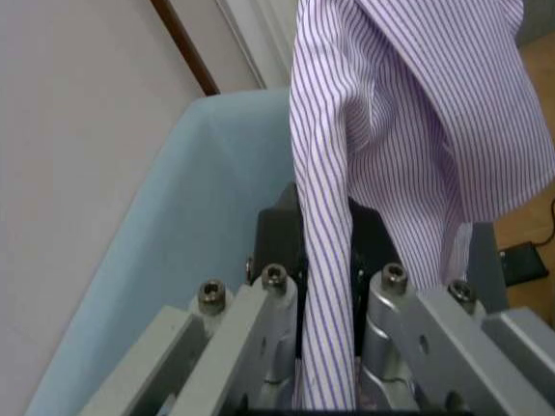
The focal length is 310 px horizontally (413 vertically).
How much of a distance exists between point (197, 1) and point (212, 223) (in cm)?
75.1

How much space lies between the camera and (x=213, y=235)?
2.974 ft

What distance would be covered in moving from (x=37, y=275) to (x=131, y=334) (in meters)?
0.18

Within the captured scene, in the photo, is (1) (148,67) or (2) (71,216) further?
(1) (148,67)

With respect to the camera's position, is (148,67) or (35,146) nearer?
(35,146)

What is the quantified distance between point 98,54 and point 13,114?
24.9cm

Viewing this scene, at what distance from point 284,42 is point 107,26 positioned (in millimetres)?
806

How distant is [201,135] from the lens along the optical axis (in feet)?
3.17

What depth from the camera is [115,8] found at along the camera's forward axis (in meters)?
0.86

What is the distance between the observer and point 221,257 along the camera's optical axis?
90.1 cm

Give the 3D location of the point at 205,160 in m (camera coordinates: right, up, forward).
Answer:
(-0.219, 0.107, 0.951)

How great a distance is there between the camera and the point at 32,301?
1.761ft

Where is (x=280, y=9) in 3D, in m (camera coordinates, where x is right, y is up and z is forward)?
(0.013, 0.654, 1.364)

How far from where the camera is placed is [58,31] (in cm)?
70.4

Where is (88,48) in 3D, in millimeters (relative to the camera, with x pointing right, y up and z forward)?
(-457, 288, 755)

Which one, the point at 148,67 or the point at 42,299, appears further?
the point at 148,67

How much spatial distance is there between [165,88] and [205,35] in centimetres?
39.1

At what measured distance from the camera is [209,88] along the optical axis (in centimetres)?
113.3

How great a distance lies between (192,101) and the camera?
1.02 metres

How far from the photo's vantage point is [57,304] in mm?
565

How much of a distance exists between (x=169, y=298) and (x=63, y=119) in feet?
1.20
